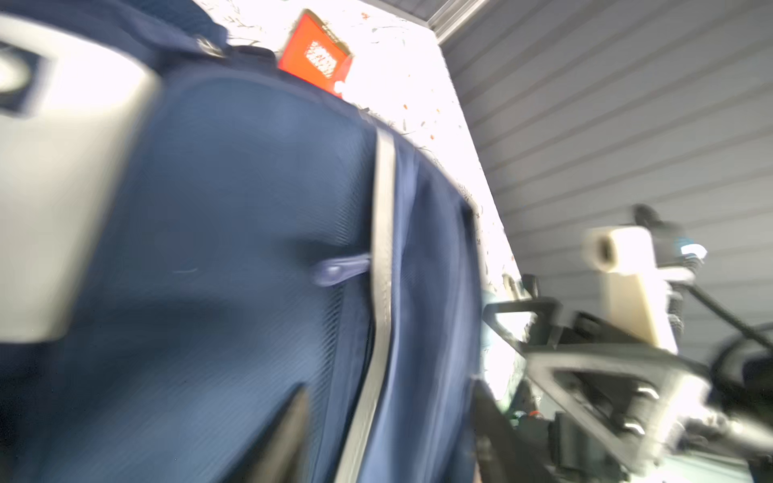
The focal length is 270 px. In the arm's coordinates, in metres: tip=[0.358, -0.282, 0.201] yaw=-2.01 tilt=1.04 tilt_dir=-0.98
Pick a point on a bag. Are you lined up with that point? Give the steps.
Bag: pixel (205, 135)
Where the gripper would land if lowered straight down: (235, 373)
Gap right in the image: about -0.065 m
Gap up in the image: about 0.094 m
Image right, in the arm's axes = (cos(yaw), sin(yaw)) = (cos(-2.01), sin(-2.01)) = (-0.425, -0.905)
Image up, in the arm's axes = (-sin(yaw), cos(yaw)) = (0.905, -0.425)
Move = gap right * image right + gap up * image up = -0.065 * (-0.425, -0.905) + 0.094 * (0.905, -0.425) = (0.113, 0.019) m
New position = tip + move = (0.358, -0.282) + (0.113, 0.019) = (0.471, -0.263) m
Length of the move = sqrt(0.113^2 + 0.019^2) = 0.115 m
Lined up (within 0.02 m)? 0.115 >= 0.02, so no
